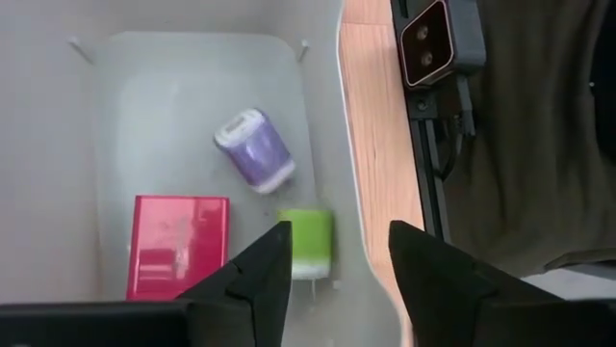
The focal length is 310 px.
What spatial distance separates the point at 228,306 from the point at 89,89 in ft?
0.61

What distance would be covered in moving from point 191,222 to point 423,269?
11.8cm

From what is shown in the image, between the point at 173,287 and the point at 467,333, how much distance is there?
0.13 m

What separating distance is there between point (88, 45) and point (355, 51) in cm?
16.9

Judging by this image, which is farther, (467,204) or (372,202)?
(467,204)

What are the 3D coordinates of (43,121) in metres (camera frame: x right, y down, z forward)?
(-0.146, -0.030, 0.169)

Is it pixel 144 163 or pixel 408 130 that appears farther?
pixel 408 130

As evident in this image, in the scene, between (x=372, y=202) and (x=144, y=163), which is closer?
(x=144, y=163)

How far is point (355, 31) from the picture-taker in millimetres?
227

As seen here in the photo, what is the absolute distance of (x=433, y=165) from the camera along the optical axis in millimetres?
230

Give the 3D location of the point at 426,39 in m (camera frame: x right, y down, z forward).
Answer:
(0.075, -0.088, 0.199)

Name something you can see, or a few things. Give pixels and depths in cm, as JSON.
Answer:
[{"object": "green block", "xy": [308, 239], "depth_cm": 16.6}, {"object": "red block", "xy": [180, 245], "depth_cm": 15.4}]

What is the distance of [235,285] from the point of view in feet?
0.21

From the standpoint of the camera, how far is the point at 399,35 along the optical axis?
0.23 meters

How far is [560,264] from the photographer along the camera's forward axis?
52.0 cm

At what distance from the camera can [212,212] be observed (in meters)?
0.16

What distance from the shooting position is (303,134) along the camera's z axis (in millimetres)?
204

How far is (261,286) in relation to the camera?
0.06 metres
